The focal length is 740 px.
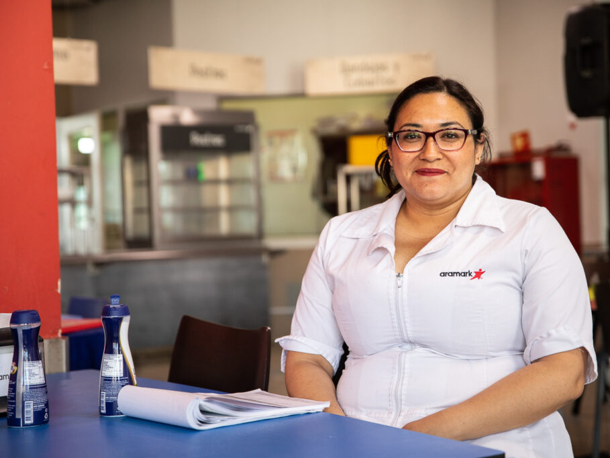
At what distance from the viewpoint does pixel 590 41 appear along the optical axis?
504cm

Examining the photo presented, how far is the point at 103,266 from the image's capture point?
616 centimetres

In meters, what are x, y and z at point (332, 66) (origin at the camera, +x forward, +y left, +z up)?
(7.20, -0.27, 1.59)

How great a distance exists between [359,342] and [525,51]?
727cm

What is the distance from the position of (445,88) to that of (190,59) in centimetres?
528

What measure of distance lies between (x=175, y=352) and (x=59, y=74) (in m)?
4.87

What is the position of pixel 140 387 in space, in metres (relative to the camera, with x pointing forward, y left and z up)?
(1.40, 0.31, -0.30)

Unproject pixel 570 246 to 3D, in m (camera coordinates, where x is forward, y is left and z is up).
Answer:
(1.66, -0.60, -0.04)

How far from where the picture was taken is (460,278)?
5.48 feet

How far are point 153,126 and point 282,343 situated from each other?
561 cm

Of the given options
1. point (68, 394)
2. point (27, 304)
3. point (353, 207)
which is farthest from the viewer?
point (353, 207)

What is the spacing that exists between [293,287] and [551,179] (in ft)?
9.23

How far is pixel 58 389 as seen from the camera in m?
1.72

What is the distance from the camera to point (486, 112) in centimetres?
868

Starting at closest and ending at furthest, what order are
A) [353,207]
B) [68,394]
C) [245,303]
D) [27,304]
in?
[68,394] → [27,304] → [245,303] → [353,207]

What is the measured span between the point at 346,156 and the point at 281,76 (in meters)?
1.30

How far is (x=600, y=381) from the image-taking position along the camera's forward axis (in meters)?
3.65

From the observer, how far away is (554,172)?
7385 mm

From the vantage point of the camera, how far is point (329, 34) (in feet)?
27.9

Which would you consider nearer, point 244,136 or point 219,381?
point 219,381

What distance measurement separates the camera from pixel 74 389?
1.72 metres

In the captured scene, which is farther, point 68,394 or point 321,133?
point 321,133

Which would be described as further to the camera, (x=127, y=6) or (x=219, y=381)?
(x=127, y=6)
